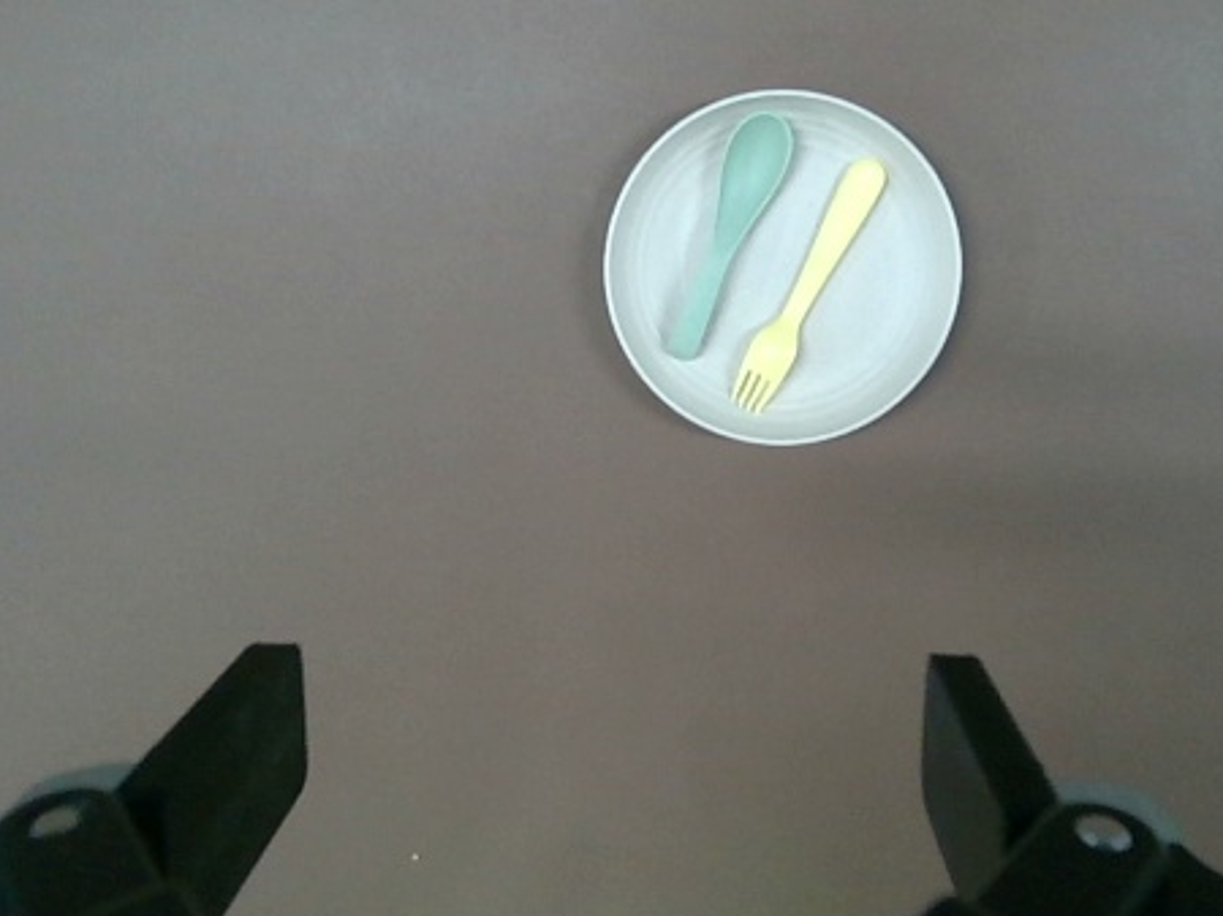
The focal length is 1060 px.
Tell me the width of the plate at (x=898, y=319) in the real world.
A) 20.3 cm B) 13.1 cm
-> A)
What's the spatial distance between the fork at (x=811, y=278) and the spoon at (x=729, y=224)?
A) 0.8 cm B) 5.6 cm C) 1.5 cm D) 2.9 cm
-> B)
